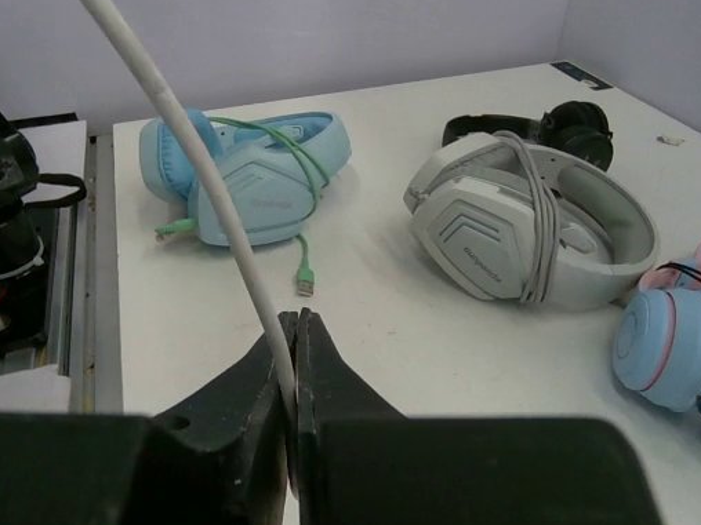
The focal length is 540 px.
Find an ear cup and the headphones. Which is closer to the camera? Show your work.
Ear cup: pixel (665, 353), depth ≈ 32.4 cm
Headphones: pixel (573, 127), depth ≈ 53.9 cm
Depths: 32.4 < 53.9
Answer: ear cup
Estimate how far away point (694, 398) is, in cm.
31.9
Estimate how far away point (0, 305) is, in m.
0.442
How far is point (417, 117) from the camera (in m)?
0.706
